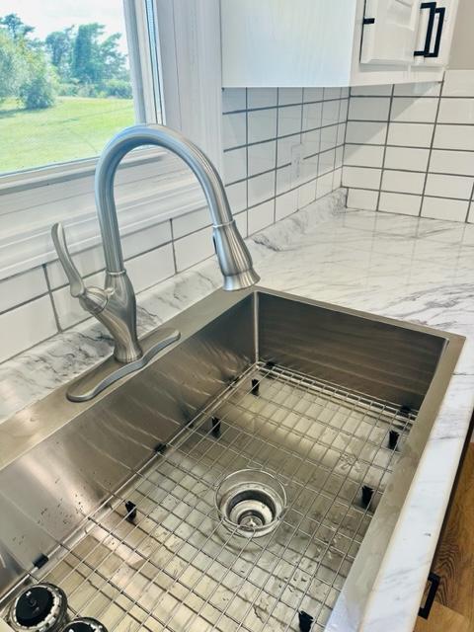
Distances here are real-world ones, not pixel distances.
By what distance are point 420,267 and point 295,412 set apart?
0.59 meters

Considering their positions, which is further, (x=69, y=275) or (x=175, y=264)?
(x=175, y=264)

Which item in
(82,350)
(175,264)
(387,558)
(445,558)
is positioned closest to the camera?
(387,558)

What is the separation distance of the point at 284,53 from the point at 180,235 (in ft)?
1.36

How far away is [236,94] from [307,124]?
0.43 metres

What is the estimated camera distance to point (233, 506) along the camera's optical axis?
30.7 inches

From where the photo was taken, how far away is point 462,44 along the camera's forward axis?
1459 mm

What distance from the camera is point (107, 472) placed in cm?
77

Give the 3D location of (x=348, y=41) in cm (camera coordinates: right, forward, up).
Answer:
(20, 81, 49)

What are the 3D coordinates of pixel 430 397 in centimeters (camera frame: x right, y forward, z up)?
(31, 74, -13)

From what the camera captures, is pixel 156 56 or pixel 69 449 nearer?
pixel 69 449

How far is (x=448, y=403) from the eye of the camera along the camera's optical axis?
2.38 ft

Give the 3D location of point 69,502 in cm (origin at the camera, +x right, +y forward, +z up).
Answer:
(-26, 71, -29)

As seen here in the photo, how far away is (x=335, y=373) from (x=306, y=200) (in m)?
0.74

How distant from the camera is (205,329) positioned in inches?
37.0

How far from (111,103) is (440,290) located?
83 cm

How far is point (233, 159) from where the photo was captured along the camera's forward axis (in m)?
1.10

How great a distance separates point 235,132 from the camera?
108cm

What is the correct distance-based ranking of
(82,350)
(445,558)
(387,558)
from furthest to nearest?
(445,558) → (82,350) → (387,558)

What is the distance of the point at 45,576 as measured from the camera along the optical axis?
653 mm

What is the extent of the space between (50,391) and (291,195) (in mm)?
983

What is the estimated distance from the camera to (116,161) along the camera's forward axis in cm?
63

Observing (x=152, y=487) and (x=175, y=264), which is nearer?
(x=152, y=487)
